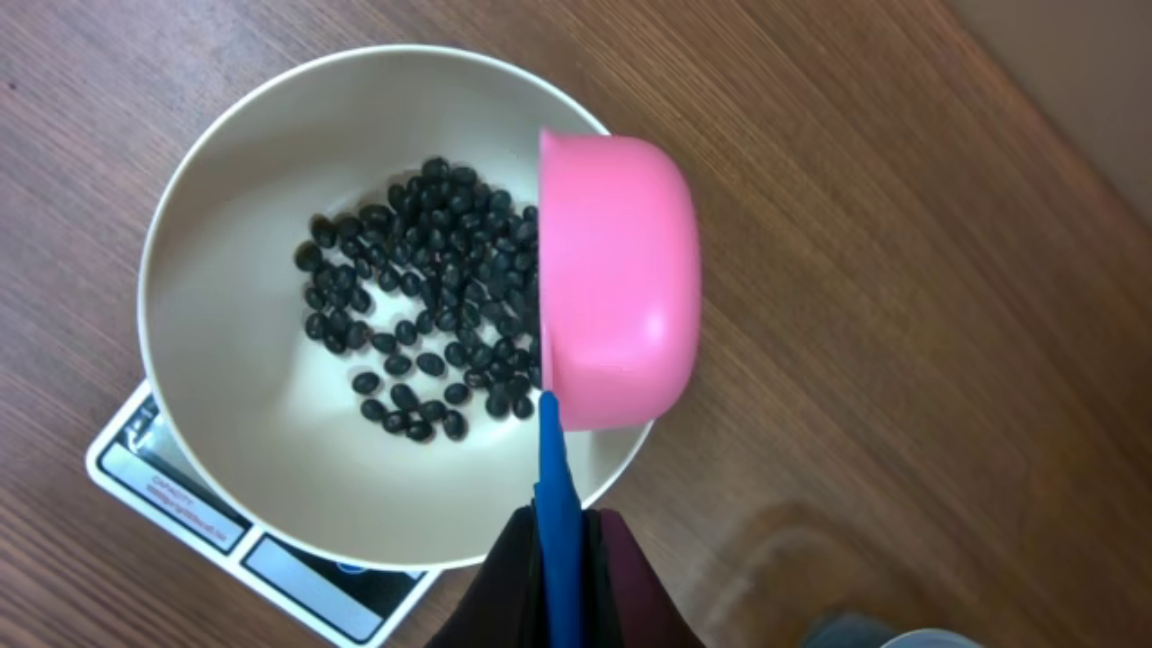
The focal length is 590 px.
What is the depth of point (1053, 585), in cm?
36.0
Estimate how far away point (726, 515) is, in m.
0.317
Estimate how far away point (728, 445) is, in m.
0.317
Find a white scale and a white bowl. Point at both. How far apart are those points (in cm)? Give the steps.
White scale: pixel (350, 602), depth ~ 26.2 cm
White bowl: pixel (386, 503), depth ~ 21.4 cm
Difference in the image plane ~ 6.8 cm
Depth difference = 26.2 - 21.4 = 4.8 cm
Total distance = sqrt(difference in the image plane**2 + depth difference**2) = sqrt(6.8**2 + 4.8**2) = 8.3 cm
